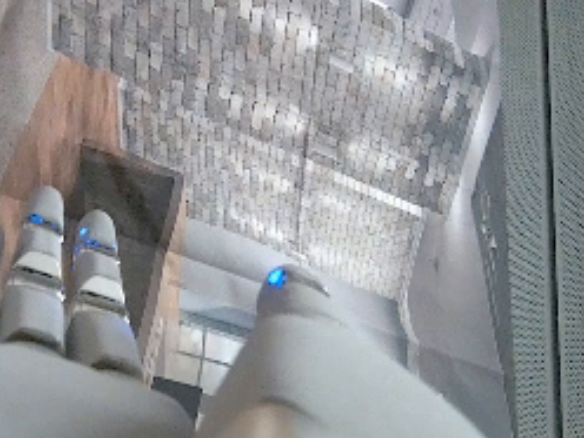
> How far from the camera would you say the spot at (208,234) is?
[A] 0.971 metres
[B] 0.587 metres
B
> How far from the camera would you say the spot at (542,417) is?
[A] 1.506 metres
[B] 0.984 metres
A
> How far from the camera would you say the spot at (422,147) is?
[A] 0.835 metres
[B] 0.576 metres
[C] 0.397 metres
A
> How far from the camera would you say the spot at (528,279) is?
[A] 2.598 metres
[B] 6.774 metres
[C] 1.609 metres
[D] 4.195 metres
C
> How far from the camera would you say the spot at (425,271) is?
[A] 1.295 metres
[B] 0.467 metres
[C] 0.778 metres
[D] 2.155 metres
C
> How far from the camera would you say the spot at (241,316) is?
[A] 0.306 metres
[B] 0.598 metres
B
